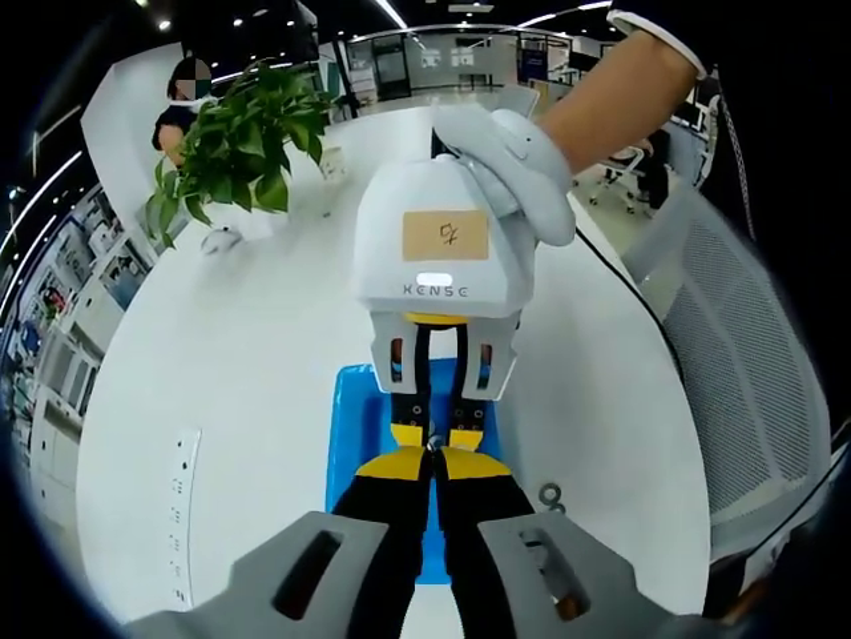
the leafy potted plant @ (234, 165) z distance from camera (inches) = 12.3
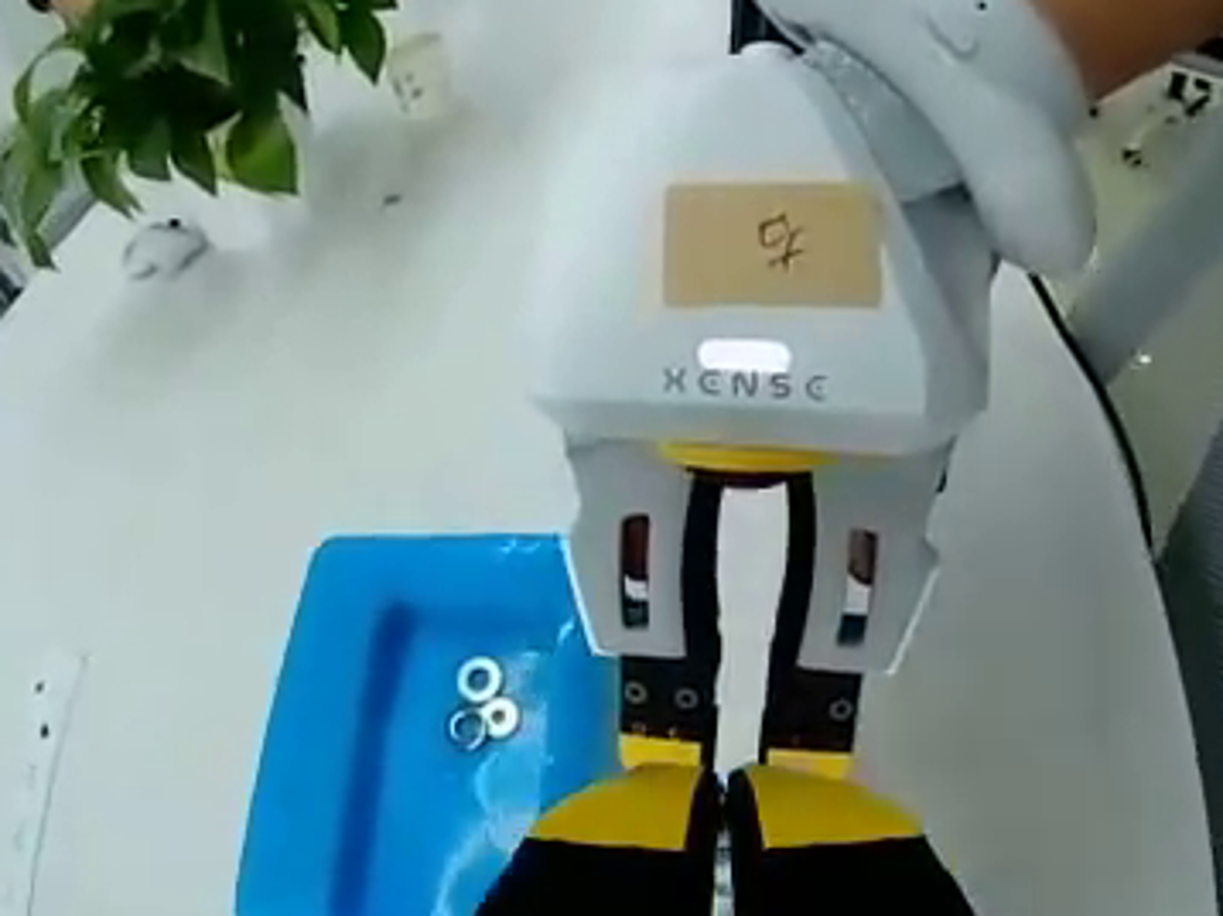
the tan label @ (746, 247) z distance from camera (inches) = 3.3
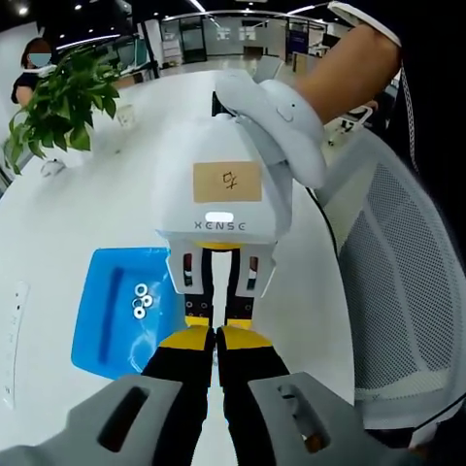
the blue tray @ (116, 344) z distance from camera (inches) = 8.9
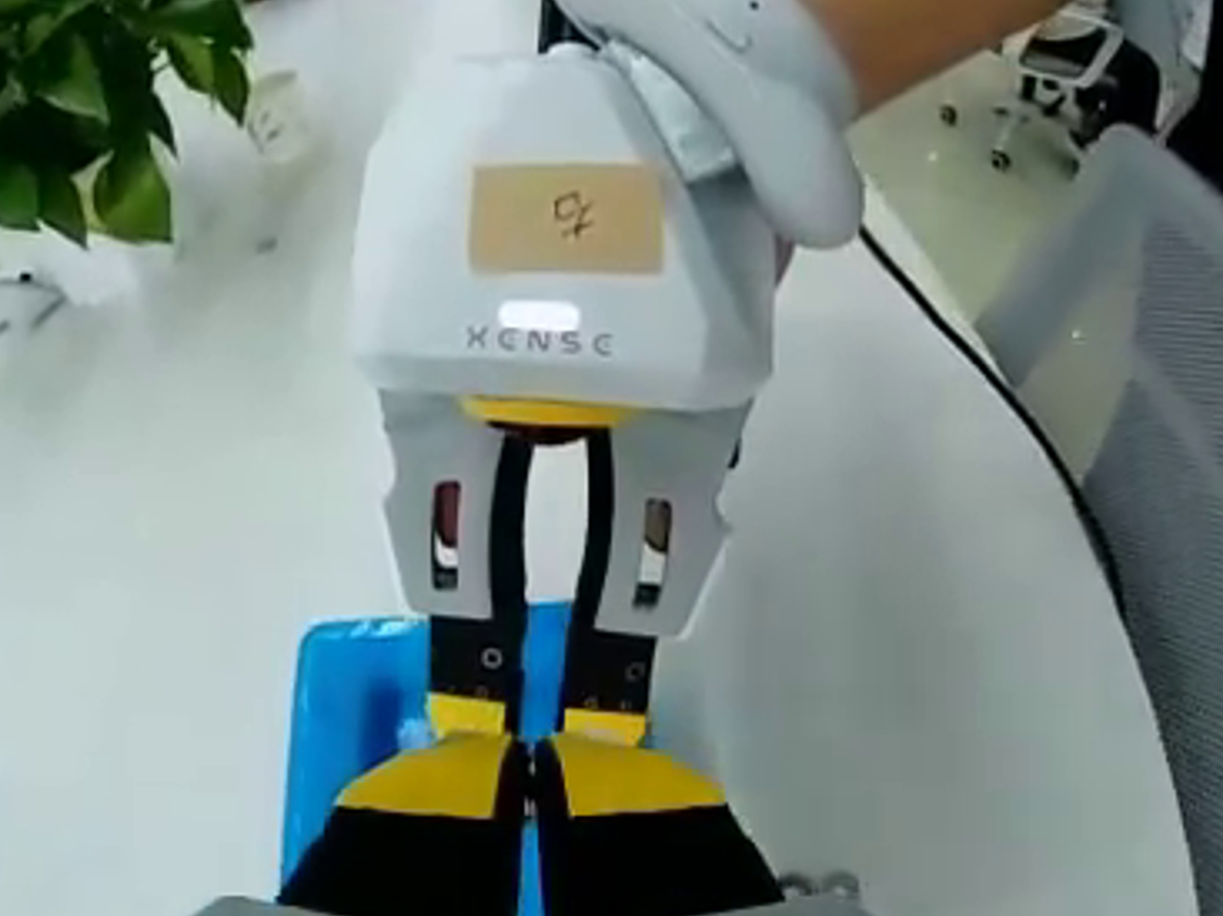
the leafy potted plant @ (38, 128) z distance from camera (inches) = 14.2
